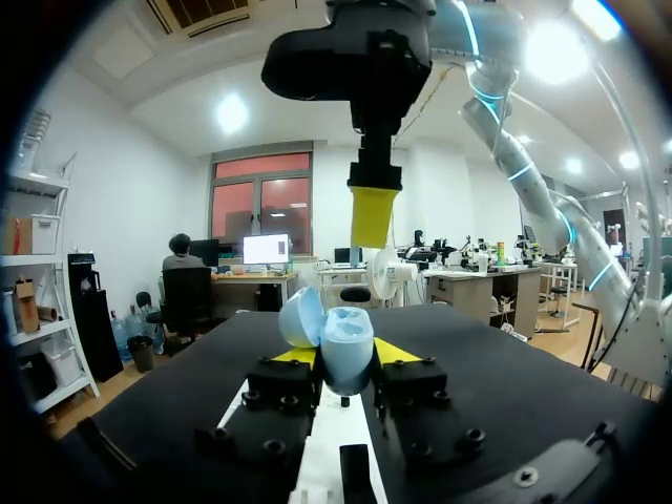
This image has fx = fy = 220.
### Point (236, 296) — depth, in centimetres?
247.3 centimetres

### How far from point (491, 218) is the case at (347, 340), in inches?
134.0 inches

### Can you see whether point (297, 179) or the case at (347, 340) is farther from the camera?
Point (297, 179)

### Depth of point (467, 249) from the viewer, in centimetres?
229.6 centimetres

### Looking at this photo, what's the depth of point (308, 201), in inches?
114.7 inches

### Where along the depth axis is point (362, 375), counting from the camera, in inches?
3.9 inches

